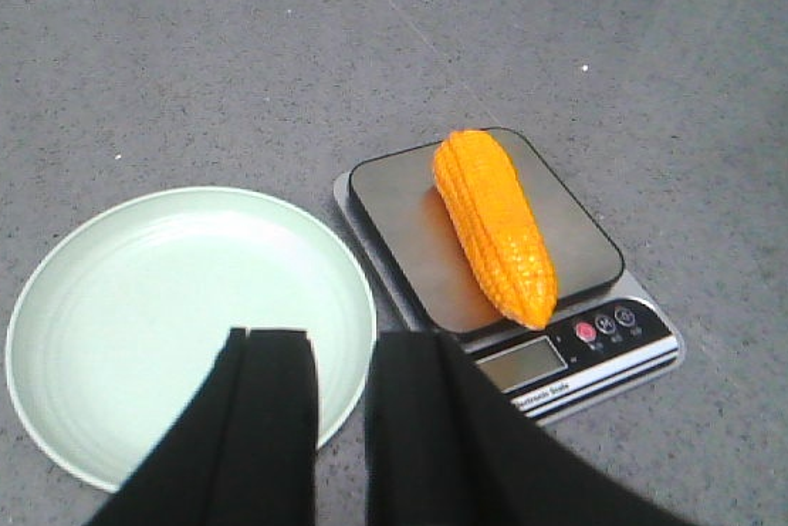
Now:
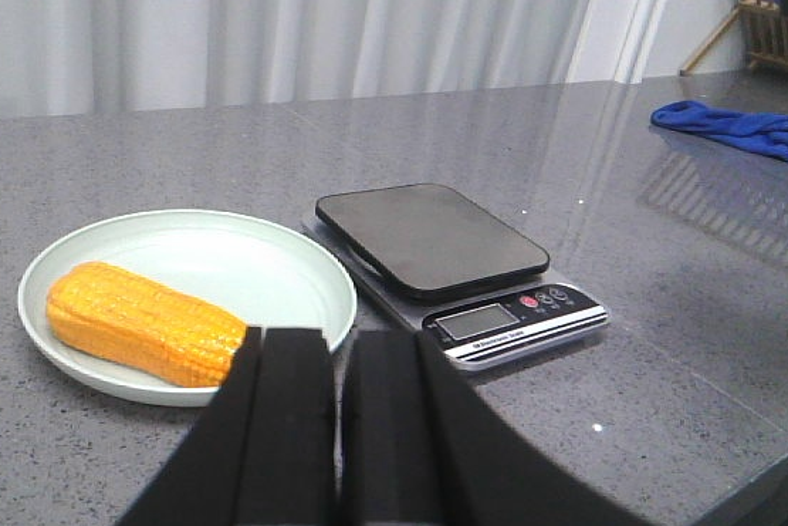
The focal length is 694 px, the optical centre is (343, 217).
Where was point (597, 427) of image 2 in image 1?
hidden
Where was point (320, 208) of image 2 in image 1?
[352, 183]
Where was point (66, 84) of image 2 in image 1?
out of view
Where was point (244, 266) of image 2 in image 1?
[263, 256]
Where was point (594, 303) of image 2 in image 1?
[666, 331]
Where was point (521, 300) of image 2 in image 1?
[576, 329]
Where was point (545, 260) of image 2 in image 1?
[618, 271]
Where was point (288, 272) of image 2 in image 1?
[311, 265]
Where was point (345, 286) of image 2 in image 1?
[368, 310]
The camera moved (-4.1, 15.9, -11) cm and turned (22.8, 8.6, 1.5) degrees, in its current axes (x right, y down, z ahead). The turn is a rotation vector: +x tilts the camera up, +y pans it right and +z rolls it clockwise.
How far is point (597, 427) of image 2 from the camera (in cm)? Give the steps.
Match in image 1: hidden, so can't triangulate
Depth by eye: about 39.4 cm
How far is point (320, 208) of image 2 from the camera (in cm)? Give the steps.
Match in image 1: (352, 183)
Lens distortion: small
Corrected for the turn = (352, 183) rotated by (-22.8, -8.6, -1.5) degrees = (246, 472)
Parallax in y = 472 - 208 = 264 px
Pixels from centre = 472 - 217 = 255 px
Depth = (focal length * move down - pixels from centre * move ahead) / parallax = (694 * 15.9 - 255 * (-11)) / 264 = (11034.6 - (-2805)) / 264 = 13839.6 / 264 = 52.4 cm
